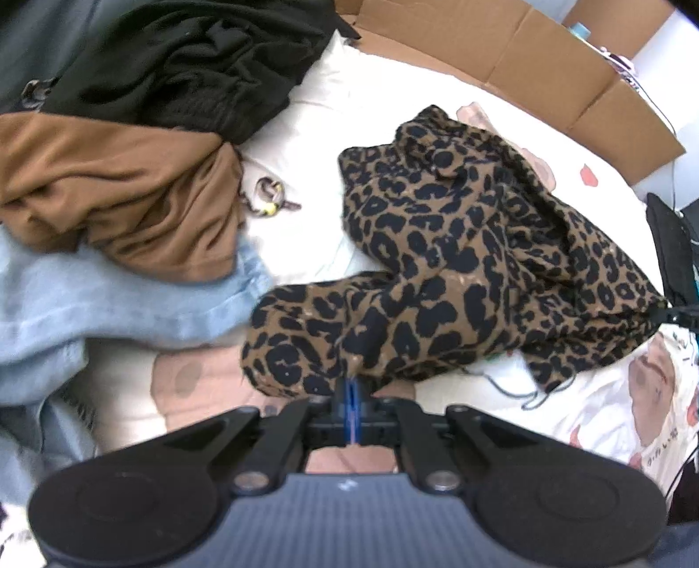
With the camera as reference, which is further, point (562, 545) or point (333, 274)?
point (333, 274)

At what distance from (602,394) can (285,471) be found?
409 millimetres

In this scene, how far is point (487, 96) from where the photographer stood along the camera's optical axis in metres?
0.457

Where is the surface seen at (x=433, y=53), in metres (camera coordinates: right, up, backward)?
(0.169, 0.470, -0.524)

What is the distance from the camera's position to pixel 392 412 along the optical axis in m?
0.098

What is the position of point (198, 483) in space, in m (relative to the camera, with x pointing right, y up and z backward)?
(-0.031, -0.040, -0.052)

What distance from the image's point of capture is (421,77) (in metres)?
0.419

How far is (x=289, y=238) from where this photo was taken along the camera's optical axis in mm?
288

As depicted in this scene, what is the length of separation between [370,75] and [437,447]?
45.7 centimetres

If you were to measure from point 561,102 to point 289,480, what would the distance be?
2.472 ft

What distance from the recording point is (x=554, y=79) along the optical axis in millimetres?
458

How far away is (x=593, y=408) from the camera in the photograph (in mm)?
286

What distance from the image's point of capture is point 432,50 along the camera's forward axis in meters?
0.519

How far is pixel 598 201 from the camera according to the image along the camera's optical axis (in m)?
0.452

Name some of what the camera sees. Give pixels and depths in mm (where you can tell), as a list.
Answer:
- black garment [183, 61]
- leopard-print garment [461, 269]
- flattened cardboard sheet [549, 67]: 442 mm

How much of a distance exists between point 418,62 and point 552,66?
0.274m

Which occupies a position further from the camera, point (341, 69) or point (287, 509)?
point (341, 69)

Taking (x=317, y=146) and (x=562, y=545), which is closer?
(x=562, y=545)
